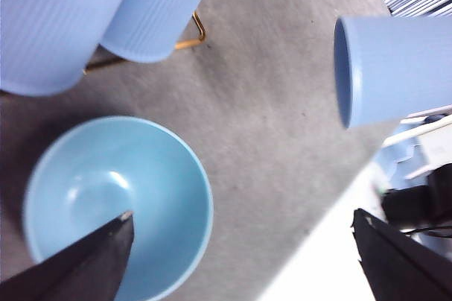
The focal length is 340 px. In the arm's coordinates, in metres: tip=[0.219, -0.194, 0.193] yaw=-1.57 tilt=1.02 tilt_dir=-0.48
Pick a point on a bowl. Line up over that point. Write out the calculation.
Bowl: pixel (112, 206)
Going straight down, the gripper lands at: (100, 273)
Offset right in the picture: about -0.004 m
Offset up in the picture: about 0.045 m
Picture right, in the arm's axes = (cos(yaw), sin(yaw)) = (cos(-1.57), sin(-1.57)) = (0.001, -1.000)
Picture up, in the arm's axes = (-sin(yaw), cos(yaw)) = (1.000, 0.001)
Move = offset right * picture right + offset up * picture up = -0.004 * (0.001, -1.000) + 0.045 * (1.000, 0.001) = (0.045, 0.004) m
Target = tip + move = (0.219, -0.194) + (0.045, 0.004) = (0.264, -0.190) m
Length of the move = sqrt(0.045^2 + 0.004^2) = 0.045 m
Lined up before the move (within 0.02 m)? 0.045 >= 0.02, so no
